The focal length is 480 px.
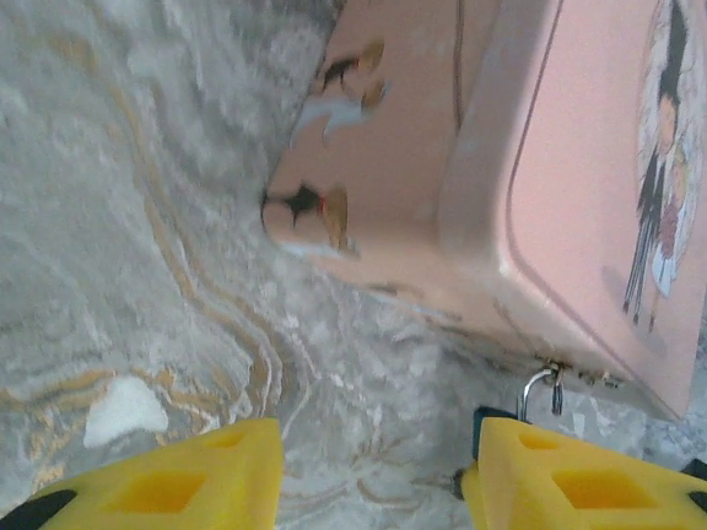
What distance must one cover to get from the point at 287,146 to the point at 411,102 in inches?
1.97

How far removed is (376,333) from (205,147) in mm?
102

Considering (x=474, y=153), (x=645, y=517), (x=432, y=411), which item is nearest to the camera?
(x=645, y=517)

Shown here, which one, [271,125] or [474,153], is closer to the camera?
[474,153]

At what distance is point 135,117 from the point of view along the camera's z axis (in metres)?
0.125

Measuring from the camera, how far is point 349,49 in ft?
0.509

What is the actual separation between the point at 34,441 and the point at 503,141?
0.417 feet

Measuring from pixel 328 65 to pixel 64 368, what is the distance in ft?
0.390

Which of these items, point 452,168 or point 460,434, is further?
point 460,434

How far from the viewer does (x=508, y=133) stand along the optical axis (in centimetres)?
10.0

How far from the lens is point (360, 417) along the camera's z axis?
0.197 meters

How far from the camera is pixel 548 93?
107mm

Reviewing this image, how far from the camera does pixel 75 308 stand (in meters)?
0.118

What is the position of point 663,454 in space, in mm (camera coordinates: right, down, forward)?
(382, 233, 579)

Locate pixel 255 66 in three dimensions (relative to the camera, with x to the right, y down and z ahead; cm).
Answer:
(-3.0, -6.1, 14.9)

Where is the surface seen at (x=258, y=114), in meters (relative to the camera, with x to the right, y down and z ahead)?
(-0.030, -0.047, 0.151)

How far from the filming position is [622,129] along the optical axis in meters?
0.146

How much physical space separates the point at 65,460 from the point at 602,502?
0.119 meters

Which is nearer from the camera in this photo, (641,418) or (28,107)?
(28,107)

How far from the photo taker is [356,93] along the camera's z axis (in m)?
0.142

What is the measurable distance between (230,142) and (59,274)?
0.059 m

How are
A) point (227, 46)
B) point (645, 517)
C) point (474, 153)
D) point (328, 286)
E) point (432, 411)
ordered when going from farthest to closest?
point (432, 411), point (328, 286), point (227, 46), point (474, 153), point (645, 517)

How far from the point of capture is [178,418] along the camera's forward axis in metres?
0.140
